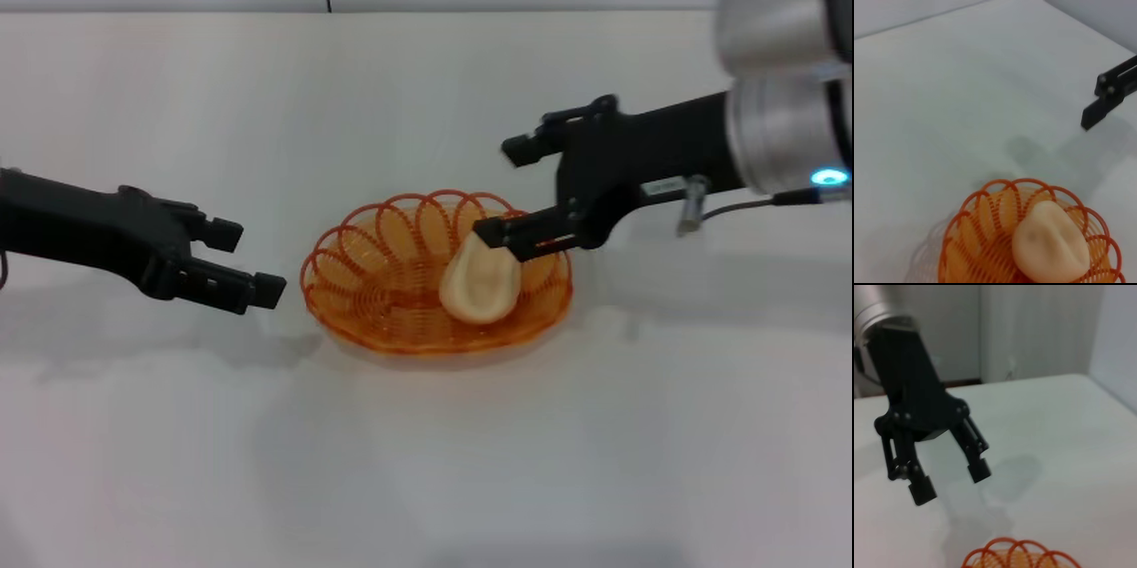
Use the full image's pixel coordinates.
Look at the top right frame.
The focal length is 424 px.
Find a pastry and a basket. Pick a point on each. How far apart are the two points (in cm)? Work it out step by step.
Pastry: pixel (1049, 244), depth ≈ 32.2 cm
Basket: pixel (974, 279), depth ≈ 32.4 cm
Difference in the image plane ≈ 6.2 cm
Depth difference = 32.4 - 32.2 = 0.2 cm
Distance = sqrt(difference in the image plane^2 + depth difference^2) = sqrt(6.2^2 + 0.2^2) = 6.2 cm
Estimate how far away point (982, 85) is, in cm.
55.2
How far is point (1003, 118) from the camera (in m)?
0.51
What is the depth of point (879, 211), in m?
0.35
